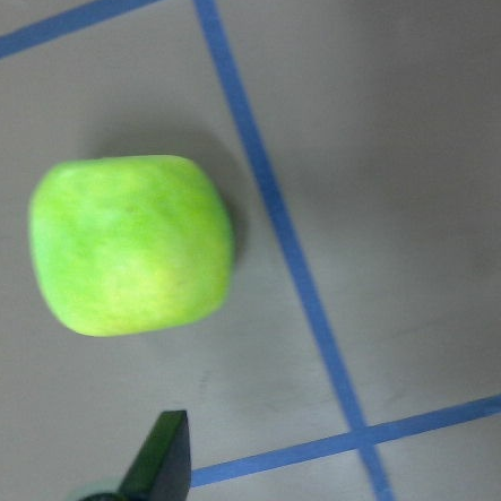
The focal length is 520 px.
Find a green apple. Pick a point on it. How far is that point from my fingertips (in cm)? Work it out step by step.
Where the fingertips would meet: pixel (345, 419), depth ≈ 16.0 cm
Green apple: pixel (132, 240), depth ≈ 19.2 cm
Forward = object depth - fingertip depth = 19.2 - 16.0 = 3.2 cm
Right of the fingertips ≈ -7.5 cm
Down from the fingertips ≈ -5.4 cm
Straight-line distance = sqrt(forward^2 + right^2 + down^2) = sqrt(3.2^2 + (-7.5)^2 + (-5.4)^2) = 9.8 cm
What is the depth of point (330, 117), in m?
0.246
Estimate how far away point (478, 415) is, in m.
0.266
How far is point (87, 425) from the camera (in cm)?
28.3
